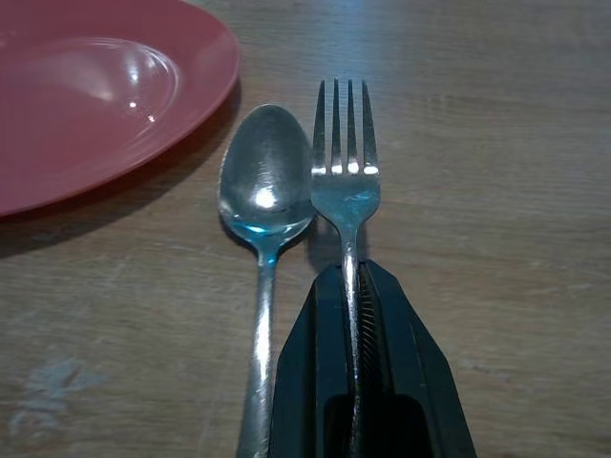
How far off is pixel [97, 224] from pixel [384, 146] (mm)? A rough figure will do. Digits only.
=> 118
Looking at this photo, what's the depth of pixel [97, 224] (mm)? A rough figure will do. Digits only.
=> 138
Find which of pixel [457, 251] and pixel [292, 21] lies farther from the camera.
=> pixel [292, 21]
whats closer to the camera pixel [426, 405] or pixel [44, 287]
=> pixel [426, 405]
